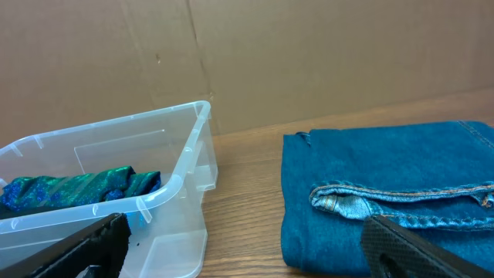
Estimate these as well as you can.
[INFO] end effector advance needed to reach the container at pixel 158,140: 0.360 m.
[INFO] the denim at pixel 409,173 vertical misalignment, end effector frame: Down 0.097 m.
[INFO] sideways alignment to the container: Left 0.167 m.
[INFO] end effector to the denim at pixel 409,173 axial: 0.192 m.
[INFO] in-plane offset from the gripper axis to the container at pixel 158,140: Left 0.167 m; down 0.131 m.
